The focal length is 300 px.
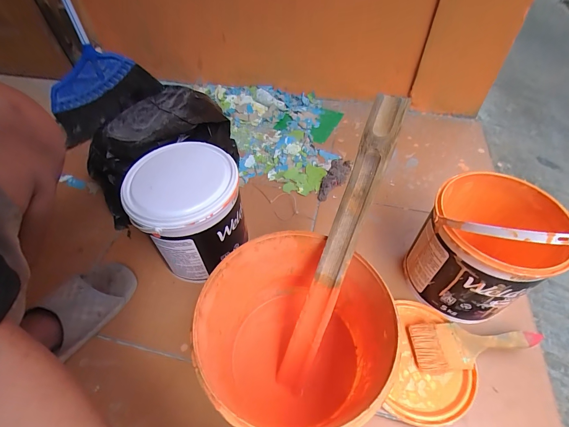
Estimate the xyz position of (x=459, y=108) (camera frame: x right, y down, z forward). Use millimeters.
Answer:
(529, -317, 905)

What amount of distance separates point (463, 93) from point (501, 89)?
30.1 cm

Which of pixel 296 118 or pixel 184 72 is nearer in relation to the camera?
pixel 296 118

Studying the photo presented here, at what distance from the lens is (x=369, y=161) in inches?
13.40

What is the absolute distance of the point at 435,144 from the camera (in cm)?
83.0

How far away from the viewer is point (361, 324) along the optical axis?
409mm

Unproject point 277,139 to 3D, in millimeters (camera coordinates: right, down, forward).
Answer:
(-18, -204, 826)

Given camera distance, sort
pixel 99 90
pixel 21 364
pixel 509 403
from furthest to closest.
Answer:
pixel 99 90, pixel 509 403, pixel 21 364

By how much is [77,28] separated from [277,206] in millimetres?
731

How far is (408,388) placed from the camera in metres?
0.45

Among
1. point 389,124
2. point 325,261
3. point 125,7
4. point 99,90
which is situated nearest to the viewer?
point 389,124

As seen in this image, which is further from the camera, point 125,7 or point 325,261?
point 125,7

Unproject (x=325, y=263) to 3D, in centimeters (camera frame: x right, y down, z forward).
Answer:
(5.2, 6.3, 37.7)

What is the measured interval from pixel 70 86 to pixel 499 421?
4.023 ft

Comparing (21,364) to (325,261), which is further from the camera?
(325,261)

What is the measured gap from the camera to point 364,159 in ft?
1.12

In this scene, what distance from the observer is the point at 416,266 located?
51.4cm

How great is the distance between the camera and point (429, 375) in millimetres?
454

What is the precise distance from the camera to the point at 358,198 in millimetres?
352

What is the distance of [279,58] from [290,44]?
126 millimetres

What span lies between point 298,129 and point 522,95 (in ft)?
2.75

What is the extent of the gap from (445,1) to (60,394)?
1.11 metres

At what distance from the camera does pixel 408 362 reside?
47.2 cm
